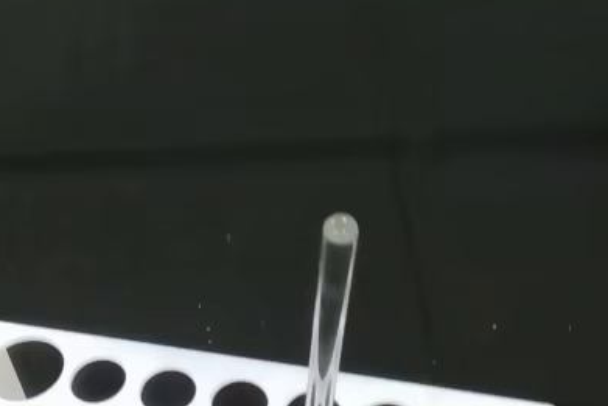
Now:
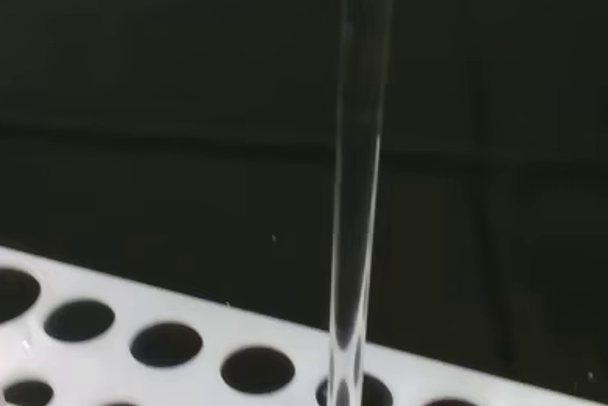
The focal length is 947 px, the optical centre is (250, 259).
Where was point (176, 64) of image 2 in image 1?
[117, 69]
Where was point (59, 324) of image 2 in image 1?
[82, 382]
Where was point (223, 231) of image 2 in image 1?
[185, 236]
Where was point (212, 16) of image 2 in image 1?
[141, 11]
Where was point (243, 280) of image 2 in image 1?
[209, 281]
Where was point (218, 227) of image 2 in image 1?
[181, 233]
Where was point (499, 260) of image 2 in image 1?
[417, 231]
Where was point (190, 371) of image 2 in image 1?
out of view
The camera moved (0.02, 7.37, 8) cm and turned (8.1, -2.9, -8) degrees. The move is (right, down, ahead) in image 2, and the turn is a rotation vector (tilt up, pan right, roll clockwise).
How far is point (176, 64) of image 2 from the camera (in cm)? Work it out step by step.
In image 1: (117, 69)
Lens distortion: small
With the camera's turn undone = (117, 69) rotated by (-8.1, 2.9, 8) degrees = (185, 193)
Parallax in y = 193 − 64 = 129 px
Pixels from centre = 193 − 259 = -66 px
Depth = (focal length × move down − pixels from centre × move ahead) / parallax = (947 × 7.37 − (-66) × 8) / 129 = (6979.39 − (-528)) / 129 = 7507.39 / 129 = 58.2 cm
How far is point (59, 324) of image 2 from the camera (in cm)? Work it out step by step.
In image 1: (82, 382)
Lens distortion: small
With the camera's turn undone = (82, 382) rotated by (-8.1, 2.9, 8) degrees = (102, 498)
Parallax in y = 498 − 324 = 174 px
Pixels from centre = 498 − 259 = 239 px
Depth = (focal length × move down − pixels from centre × move ahead) / parallax = (947 × 7.37 − 239 × 8) / 174 = (6979.39 − 1912) / 174 = 5067.39 / 174 = 29.1 cm
